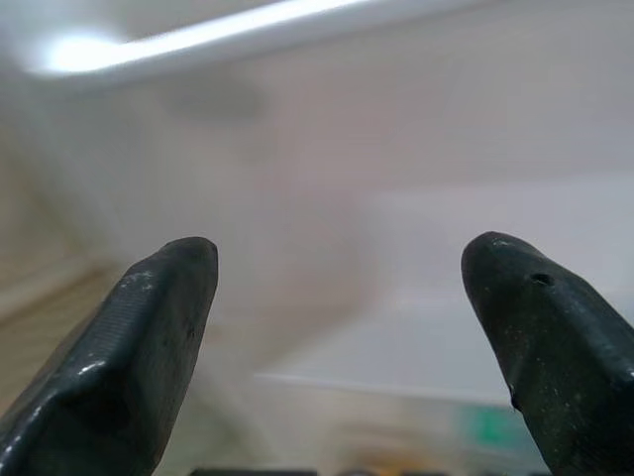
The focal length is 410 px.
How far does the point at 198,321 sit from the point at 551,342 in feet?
0.221

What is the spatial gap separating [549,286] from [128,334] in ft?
0.230

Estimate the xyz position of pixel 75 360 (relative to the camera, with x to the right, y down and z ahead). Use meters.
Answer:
(-0.034, 0.017, 0.056)

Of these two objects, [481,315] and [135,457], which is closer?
[135,457]

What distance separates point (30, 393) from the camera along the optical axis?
55mm

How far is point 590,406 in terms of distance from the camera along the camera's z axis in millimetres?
60

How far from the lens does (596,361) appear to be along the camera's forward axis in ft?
0.192

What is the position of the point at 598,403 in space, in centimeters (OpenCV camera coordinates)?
(4.1, 2.4, 5.9)

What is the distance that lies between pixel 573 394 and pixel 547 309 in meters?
0.014

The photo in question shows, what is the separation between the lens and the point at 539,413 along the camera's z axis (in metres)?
0.072

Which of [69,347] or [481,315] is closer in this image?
[69,347]

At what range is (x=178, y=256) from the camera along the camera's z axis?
0.081 metres

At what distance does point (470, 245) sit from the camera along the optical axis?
0.324ft

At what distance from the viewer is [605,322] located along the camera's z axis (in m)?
0.061

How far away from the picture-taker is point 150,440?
0.066 meters

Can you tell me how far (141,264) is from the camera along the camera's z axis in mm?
76

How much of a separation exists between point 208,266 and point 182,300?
0.019m

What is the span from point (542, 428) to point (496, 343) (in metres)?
0.019

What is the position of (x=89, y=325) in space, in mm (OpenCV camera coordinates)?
(-35, 13, 61)

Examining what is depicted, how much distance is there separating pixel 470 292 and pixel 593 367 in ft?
0.131
